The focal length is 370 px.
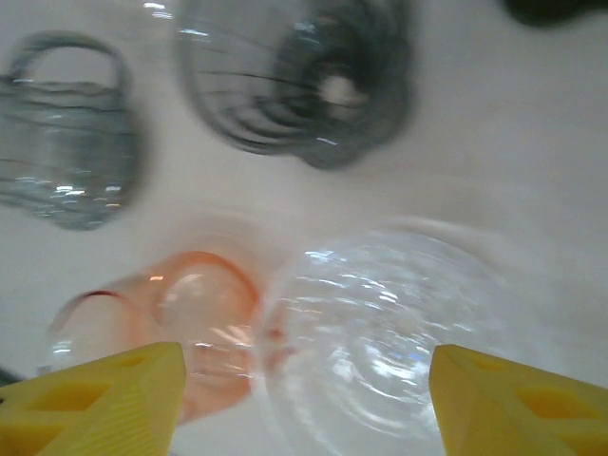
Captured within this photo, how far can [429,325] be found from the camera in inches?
8.08

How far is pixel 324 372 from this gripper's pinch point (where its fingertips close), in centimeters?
14.5

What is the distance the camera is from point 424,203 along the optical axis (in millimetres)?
206

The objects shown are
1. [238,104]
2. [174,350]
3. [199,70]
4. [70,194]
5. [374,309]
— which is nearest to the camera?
[174,350]

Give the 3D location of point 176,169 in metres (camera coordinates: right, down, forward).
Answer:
(-0.091, -0.042, 0.268)

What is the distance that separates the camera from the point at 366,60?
0.206 meters

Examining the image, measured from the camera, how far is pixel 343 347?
22.3cm

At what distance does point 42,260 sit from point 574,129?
1.282 feet

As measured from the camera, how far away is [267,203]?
241mm

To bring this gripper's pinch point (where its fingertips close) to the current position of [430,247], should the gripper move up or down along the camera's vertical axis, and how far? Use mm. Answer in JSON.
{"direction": "up", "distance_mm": 23}

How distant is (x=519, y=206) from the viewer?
0.189 metres

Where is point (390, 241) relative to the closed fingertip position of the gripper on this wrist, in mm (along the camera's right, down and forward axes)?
(49, -26, 119)

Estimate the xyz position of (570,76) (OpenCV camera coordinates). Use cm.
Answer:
(13.2, -7.4, 18.1)

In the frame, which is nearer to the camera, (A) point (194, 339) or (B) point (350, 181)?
(B) point (350, 181)

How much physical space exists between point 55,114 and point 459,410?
0.822 ft

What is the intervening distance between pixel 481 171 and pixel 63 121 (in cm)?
24.1

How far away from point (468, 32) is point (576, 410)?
196 mm

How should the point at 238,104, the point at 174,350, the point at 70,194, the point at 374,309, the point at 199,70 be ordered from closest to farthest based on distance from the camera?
1. the point at 174,350
2. the point at 238,104
3. the point at 374,309
4. the point at 70,194
5. the point at 199,70

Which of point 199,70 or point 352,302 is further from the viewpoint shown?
point 199,70

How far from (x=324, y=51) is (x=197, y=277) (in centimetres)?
16.7

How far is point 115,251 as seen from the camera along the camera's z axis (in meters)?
0.289

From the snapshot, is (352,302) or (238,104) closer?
(238,104)

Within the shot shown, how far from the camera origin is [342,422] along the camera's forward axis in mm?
223

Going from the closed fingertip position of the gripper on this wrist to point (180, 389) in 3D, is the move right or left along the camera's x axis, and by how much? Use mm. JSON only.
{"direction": "left", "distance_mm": 32}

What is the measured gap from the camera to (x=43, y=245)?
0.319 meters

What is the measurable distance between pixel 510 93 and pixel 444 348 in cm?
16.1

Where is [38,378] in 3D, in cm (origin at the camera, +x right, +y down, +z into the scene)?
(-5.0, 2.9, 7.0)
